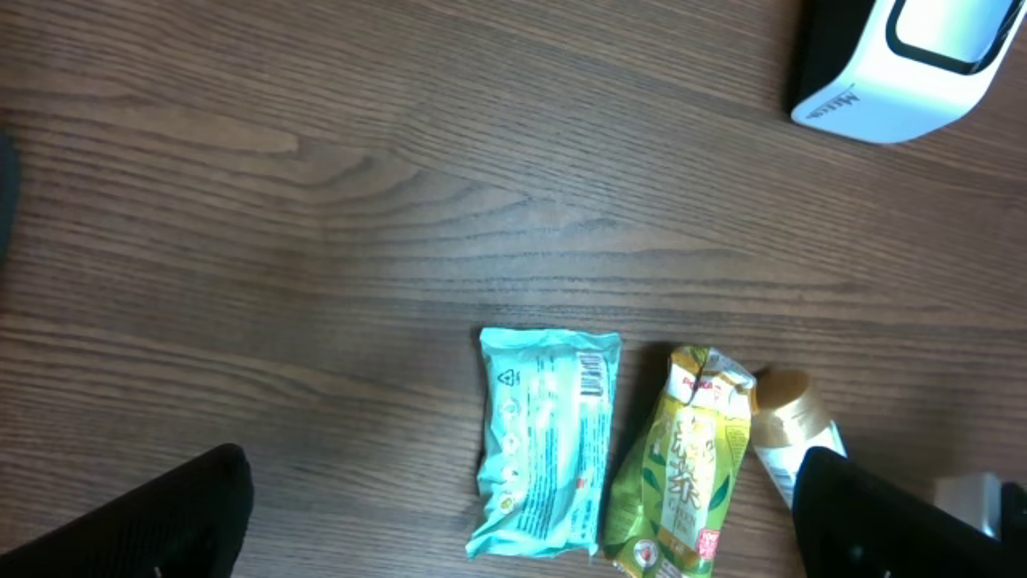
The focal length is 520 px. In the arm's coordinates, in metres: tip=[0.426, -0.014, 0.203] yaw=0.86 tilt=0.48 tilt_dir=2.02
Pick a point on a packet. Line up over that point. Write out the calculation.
Packet: at (551, 366)
Going straight down, the gripper lands at: (440, 344)
Offset right in the picture ≈ 0.059 m
Offset up in the picture ≈ -0.011 m
Picture right, in the arm's axes = (cos(yaw), sin(yaw)) = (cos(0.86), sin(0.86)) = (0.652, 0.758)
Picture up, in the arm's axes = (-sin(yaw), cos(yaw)) = (-0.758, 0.652)
Move = offset right * picture right + offset up * picture up = 0.059 * (0.652, 0.758) + (-0.011) * (-0.758, 0.652) = (0.047, 0.038) m
New position = tip + move = (0.426, -0.014) + (0.047, 0.038) = (0.473, 0.024) m
Length of the move = sqrt(0.047^2 + 0.038^2) = 0.060 m
Lined up to begin with (within 0.02 m)? 0.060 >= 0.02, so no
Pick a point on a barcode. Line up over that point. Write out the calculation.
Barcode: at (589, 360)
Going straight down, the gripper lands at: (440, 344)
Offset right in the picture ≈ 0.082 m
Offset up in the picture ≈ -0.008 m
Picture right, in the arm's axes = (cos(yaw), sin(yaw)) = (cos(0.86), sin(0.86)) = (0.652, 0.758)
Picture up, in the arm's axes = (-sin(yaw), cos(yaw)) = (-0.758, 0.652)
Move = offset right * picture right + offset up * picture up = 0.082 * (0.652, 0.758) + (-0.008) * (-0.758, 0.652) = (0.060, 0.057) m
New position = tip + move = (0.426, -0.014) + (0.060, 0.057) = (0.486, 0.043) m
Length of the move = sqrt(0.060^2 + 0.057^2) = 0.083 m
Lined up to begin with (within 0.02 m)? 0.083 >= 0.02, so no
